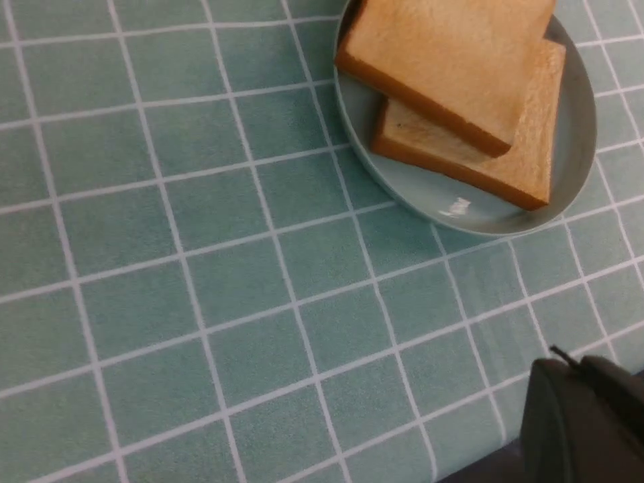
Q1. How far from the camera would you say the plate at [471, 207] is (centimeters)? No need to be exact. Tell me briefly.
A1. Around 36cm.

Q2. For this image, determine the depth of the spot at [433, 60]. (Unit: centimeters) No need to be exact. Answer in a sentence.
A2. I'd say 34cm.

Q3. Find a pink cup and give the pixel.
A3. I don't see a pink cup.

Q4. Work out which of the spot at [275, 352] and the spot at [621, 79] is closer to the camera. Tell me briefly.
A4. The spot at [275, 352].

